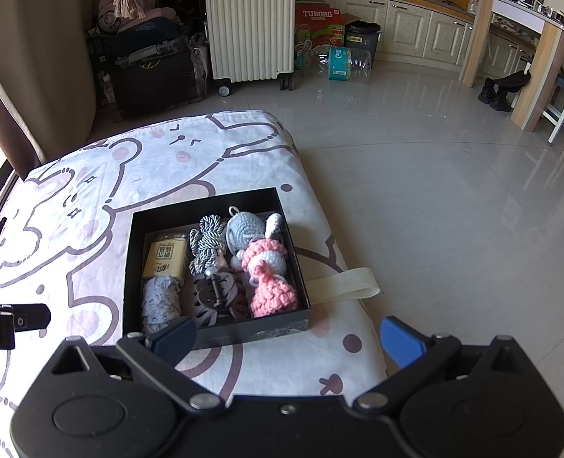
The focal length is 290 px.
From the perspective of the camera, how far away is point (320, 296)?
0.34 metres

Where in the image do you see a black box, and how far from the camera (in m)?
(129, 258), 0.297 m

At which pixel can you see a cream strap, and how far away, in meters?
[343, 286], 0.346 meters

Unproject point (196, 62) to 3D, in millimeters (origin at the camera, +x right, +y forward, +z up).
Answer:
(-338, 950, 657)

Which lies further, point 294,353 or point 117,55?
point 117,55

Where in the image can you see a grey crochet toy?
[245,229]

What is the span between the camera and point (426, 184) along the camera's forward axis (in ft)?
2.43

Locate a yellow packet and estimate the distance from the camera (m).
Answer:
(165, 257), 0.346 m

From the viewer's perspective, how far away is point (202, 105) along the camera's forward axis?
3.449 ft

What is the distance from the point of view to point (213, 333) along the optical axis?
26.5 centimetres

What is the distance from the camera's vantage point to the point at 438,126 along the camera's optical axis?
3.244 feet

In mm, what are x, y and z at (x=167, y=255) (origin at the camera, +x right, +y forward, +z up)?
(-147, 347, -33)

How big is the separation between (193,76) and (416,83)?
115.0cm

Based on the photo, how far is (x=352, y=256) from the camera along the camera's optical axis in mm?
583

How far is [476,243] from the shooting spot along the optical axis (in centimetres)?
60.5

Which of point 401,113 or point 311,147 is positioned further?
point 401,113

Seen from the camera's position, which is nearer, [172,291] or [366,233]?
[172,291]

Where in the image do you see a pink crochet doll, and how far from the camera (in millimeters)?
(270, 276), 303 millimeters

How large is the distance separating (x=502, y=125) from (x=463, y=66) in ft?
2.16

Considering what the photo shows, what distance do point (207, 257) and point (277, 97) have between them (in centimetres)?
94.3

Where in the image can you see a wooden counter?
(538,60)

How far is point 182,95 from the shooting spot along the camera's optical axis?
1.02 m

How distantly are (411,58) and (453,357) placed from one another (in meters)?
2.05
